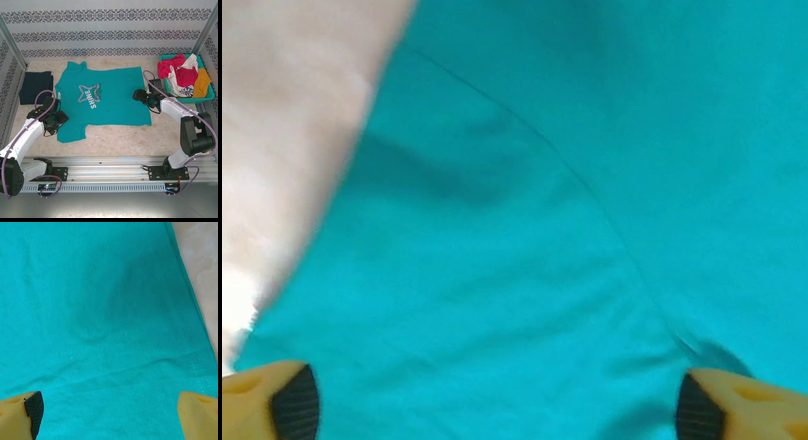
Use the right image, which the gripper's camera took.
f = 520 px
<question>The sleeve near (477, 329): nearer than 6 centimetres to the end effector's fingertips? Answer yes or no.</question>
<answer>no</answer>
